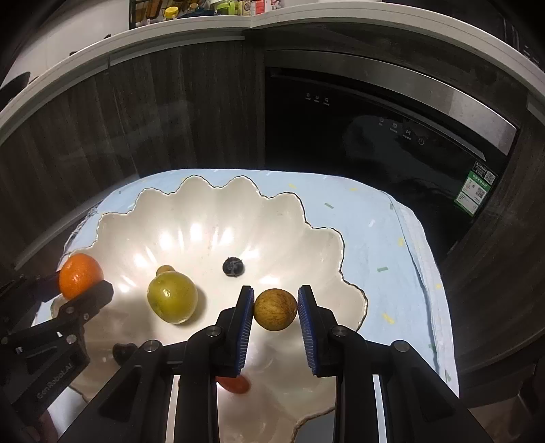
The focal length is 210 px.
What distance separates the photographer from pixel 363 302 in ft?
0.421

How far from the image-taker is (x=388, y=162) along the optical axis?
0.333 meters

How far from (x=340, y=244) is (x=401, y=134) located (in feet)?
0.881

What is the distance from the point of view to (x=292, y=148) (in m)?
0.537

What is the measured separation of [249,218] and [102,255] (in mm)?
180

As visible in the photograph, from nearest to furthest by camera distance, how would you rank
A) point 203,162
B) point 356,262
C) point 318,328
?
point 318,328
point 356,262
point 203,162

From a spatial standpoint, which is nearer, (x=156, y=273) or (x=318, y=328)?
(x=318, y=328)

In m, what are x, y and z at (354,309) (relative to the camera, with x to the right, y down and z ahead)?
(0.055, 0.051, 0.132)

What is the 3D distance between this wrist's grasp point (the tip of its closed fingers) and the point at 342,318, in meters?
0.053

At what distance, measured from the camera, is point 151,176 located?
359 millimetres

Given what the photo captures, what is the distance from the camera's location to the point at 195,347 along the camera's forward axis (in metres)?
0.063

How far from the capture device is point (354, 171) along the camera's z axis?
415 mm

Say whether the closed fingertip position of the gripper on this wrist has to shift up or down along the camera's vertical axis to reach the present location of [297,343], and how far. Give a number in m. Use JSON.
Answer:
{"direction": "down", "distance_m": 0.053}

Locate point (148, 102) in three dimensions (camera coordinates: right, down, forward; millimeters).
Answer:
(-303, -320, 356)

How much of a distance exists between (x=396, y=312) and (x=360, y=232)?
0.115 metres

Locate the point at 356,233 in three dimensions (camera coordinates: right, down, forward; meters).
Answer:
(0.106, -0.003, 0.257)

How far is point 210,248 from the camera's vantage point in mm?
234

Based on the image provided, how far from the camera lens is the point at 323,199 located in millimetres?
304

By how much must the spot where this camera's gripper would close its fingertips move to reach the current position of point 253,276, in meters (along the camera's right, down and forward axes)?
(-0.023, 0.005, 0.083)

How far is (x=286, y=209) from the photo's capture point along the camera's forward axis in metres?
0.206

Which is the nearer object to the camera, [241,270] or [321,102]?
[241,270]

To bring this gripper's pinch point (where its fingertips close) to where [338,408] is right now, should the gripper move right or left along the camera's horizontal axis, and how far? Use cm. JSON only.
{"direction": "right", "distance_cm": 1.7}

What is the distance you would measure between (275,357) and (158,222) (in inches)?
7.73

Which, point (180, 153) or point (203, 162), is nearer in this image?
point (180, 153)

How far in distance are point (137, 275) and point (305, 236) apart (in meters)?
0.194

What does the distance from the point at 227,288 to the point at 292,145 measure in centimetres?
45.3

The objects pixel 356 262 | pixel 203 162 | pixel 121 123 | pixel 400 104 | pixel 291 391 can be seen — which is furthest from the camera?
pixel 203 162
